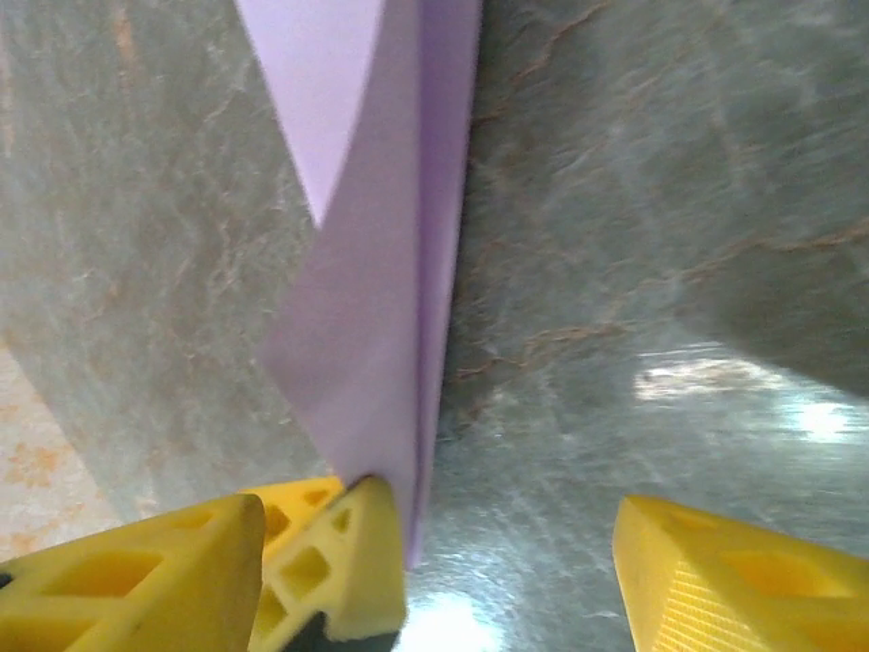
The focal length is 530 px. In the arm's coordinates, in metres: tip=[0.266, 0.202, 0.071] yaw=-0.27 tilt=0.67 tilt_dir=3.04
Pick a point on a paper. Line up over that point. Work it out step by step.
Paper: pixel (357, 383)
Where the gripper would land: (580, 370)
Gap right in the picture ~ -0.048 m
Gap up in the picture ~ -0.009 m
Picture right, in the arm's axes = (cos(yaw), sin(yaw)) = (cos(-0.27), sin(-0.27)) = (0.964, -0.267)
Picture up, in the arm's axes = (-sin(yaw), cos(yaw)) = (0.267, 0.964)
Move = gap right * picture right + gap up * picture up = -0.048 * (0.964, -0.267) + (-0.009) * (0.267, 0.964) = (-0.049, 0.004) m
Target = tip + move = (0.266, 0.202) + (-0.049, 0.004) = (0.217, 0.206) m
Distance to move = sqrt((-0.049)**2 + 0.004**2) = 0.049 m
Lined up before moving (within 0.02 m)? 0.049 >= 0.02, so no
